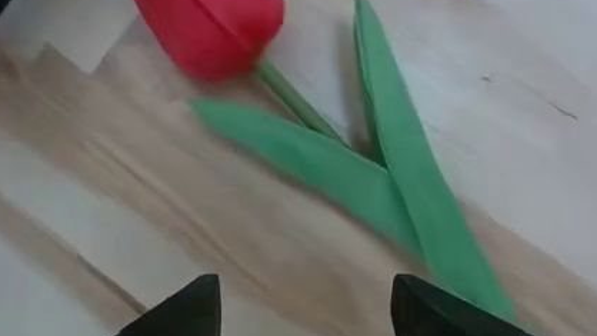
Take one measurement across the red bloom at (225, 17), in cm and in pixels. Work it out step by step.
True size ≈ 3.6 cm
Opposite edges: (143, 17), (282, 17)
Size in the image = 282 − 143 = 139 px
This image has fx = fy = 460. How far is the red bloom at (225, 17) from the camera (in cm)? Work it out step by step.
Depth = focal length × true size / size in the image = 460 × 3.6 / 139 = 11.9 cm
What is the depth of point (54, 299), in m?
0.143
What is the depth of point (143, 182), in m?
0.140
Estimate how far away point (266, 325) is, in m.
0.143
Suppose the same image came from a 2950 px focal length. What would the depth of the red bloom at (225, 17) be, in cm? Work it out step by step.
Depth = focal length × true size / size in the image = 2950 × 3.6 / 139 = 76.4 cm
